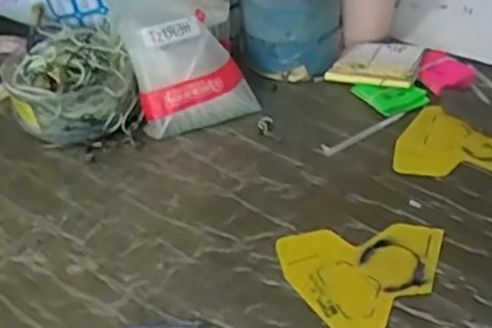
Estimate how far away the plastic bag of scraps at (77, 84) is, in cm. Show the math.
Edges: (2, 81), (136, 81)
Physical size ≈ 13.2 cm
Size in pixels = 136 - 2 = 134 px
Focal length ≈ 700 px
Depth = focal length · physical size / size in pixels = 700 · 13.2 / 134 = 69.0 cm
